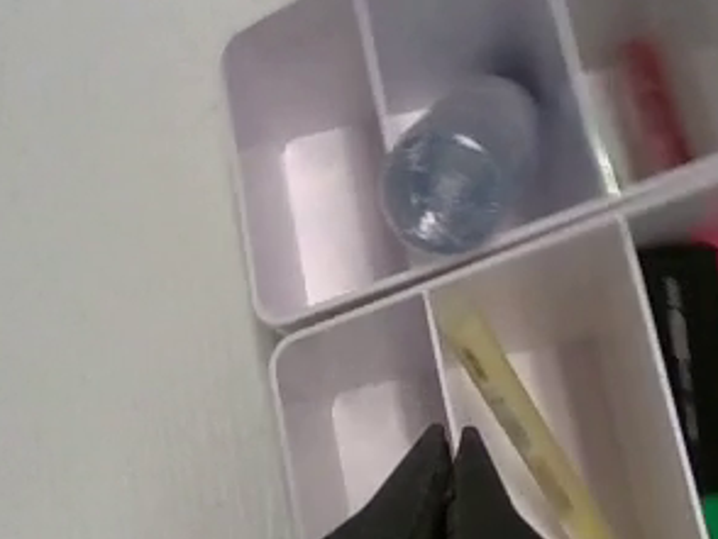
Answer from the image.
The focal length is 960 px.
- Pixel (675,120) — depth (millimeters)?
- Approximately 324 millimeters
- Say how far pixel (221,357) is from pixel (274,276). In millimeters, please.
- Approximately 54 millimeters
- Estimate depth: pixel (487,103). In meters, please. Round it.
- Approximately 0.26 meters
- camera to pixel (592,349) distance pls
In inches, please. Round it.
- Approximately 13 inches
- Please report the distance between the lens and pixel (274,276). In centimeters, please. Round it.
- Approximately 31 centimeters
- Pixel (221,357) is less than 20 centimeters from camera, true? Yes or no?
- No
